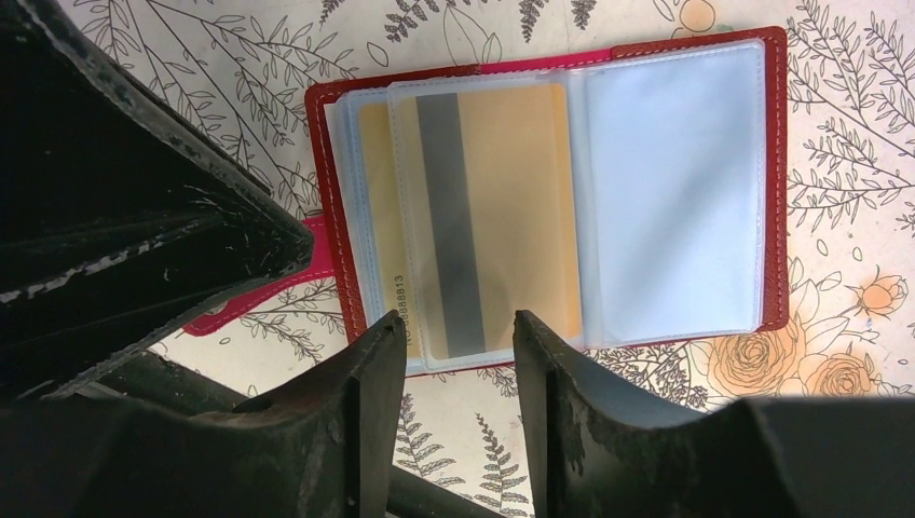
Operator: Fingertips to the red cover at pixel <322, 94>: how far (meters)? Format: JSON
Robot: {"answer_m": 0.087}
